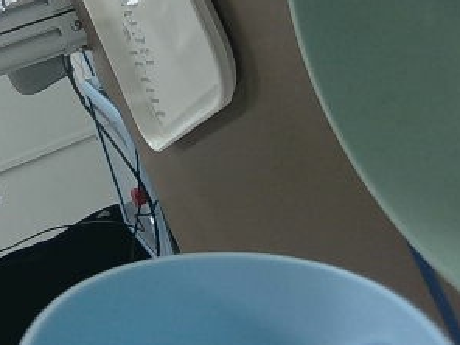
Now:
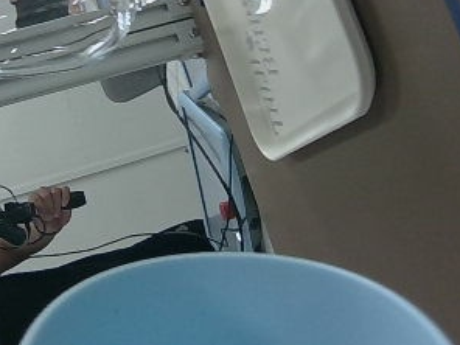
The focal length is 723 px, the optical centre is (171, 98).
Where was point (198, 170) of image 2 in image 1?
[109, 158]
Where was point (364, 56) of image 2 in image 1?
[223, 47]
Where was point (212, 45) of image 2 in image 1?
[93, 38]
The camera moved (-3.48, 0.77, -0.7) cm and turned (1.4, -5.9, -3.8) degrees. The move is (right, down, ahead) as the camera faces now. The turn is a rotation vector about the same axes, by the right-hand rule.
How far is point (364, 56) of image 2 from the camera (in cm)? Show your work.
Same point in image 1: (223, 47)
Lens distortion: small
Corrected for the turn = (223, 47) rotated by (-1.4, 5.9, 3.8) degrees = (301, 70)
Shift in x = 301 - 364 = -63 px
Pixels from centre = 301 - 171 = 130 px
Depth = (focal length * move right - pixels from centre * move ahead) / shift = (723 * (-3.48) - 130 * (-0.7)) / (-63) = (-2516.04 - (-91)) / (-63) = -2425.04 / (-63) = 38.5 cm
